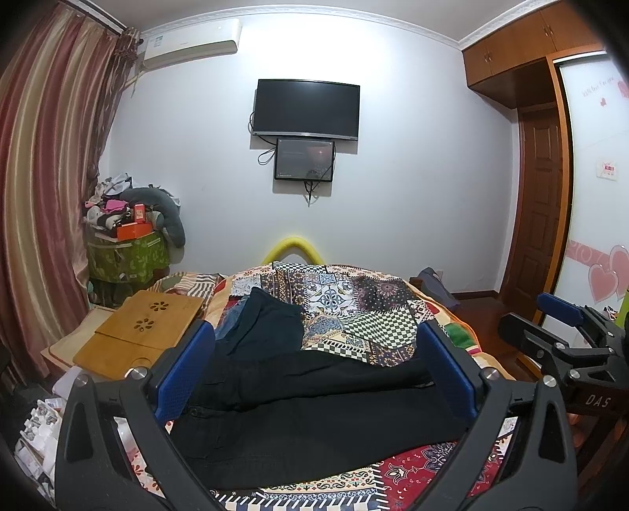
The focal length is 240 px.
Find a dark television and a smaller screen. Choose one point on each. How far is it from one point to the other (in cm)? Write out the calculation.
Dark television: pixel (306, 109), depth ≈ 143.6 cm
Smaller screen: pixel (304, 160), depth ≈ 153.8 cm
Difference in the image plane ≈ 35.6 cm
Depth difference = 153.8 − 143.6 = 10.2 cm
Total distance = √(difference in the image plane² + depth difference²) = √(35.6² + 10.2²) = 37.0 cm
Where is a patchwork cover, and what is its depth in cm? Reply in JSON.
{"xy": [354, 307], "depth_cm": 88.4}
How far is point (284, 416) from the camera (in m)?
0.318
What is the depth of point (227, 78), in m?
1.361
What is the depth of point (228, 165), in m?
1.565
